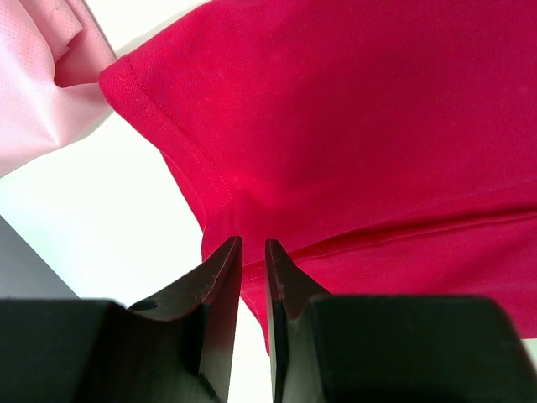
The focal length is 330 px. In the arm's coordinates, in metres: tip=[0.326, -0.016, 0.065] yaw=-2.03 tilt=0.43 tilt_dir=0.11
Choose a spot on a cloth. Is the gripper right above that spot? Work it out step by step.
Cloth: at (358, 133)
Spot straight below the gripper: (272, 202)
Error right in the image ≈ 0.040 m
Error up in the image ≈ 0.043 m
Image right, in the arm's axes = (cos(yaw), sin(yaw)) = (cos(-2.03), sin(-2.03)) = (-0.443, -0.896)
Image up, in the arm's axes = (-sin(yaw), cos(yaw)) = (0.896, -0.443)
Move = error right × image right + error up × image up = 0.040 × (-0.443, -0.896) + 0.043 × (0.896, -0.443) = (0.021, -0.055) m
Target = tip + move = (0.326, -0.016) + (0.021, -0.055) = (0.347, -0.071) m
Length of the move = √(0.021² + (-0.055)²) = 0.059 m
Lined up (within 0.02 m)? 0.059 ≥ 0.02, so no
